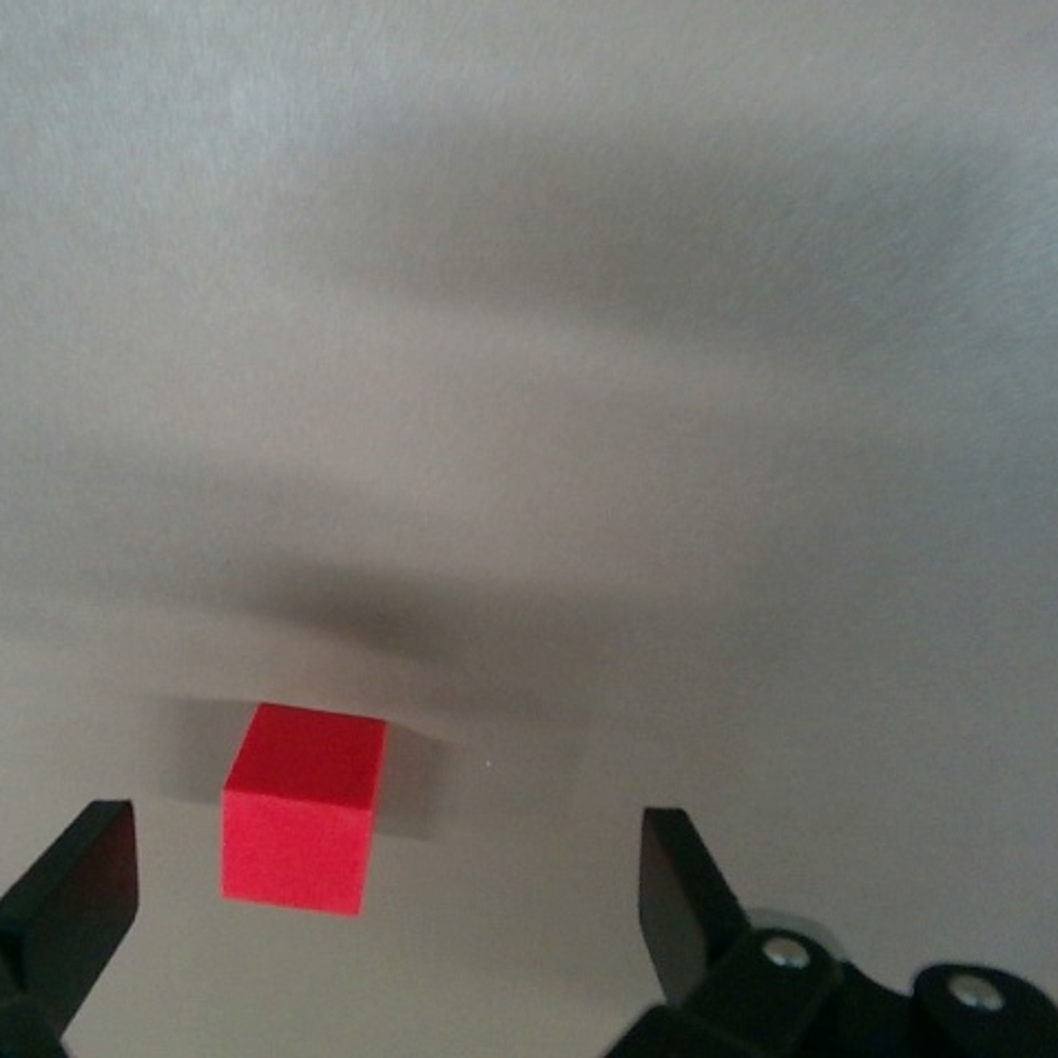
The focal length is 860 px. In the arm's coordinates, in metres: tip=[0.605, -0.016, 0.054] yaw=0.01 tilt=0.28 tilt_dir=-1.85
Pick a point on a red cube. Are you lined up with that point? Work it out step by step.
Red cube: at (299, 786)
Spot straight below the gripper: (419, 704)
Gap right in the image ≈ -0.025 m
Gap up in the image ≈ -0.006 m
Image right, in the arm's axes = (cos(yaw), sin(yaw)) = (cos(0.01), sin(0.01)) = (1.000, 0.010)
Image up, in the arm's axes = (-sin(yaw), cos(yaw)) = (-0.010, 1.000)
Move = gap right · image right + gap up · image up = -0.025 · (1.000, 0.010) + (-0.006) · (-0.010, 1.000) = (-0.025, -0.006) m
Target = tip + move = (0.605, -0.016) + (-0.025, -0.006) = (0.580, -0.022) m
Distance to move = √((-0.025)² + (-0.006)²) = 0.026 m
Lined up (within 0.02 m)? 0.026 ≥ 0.02, so no
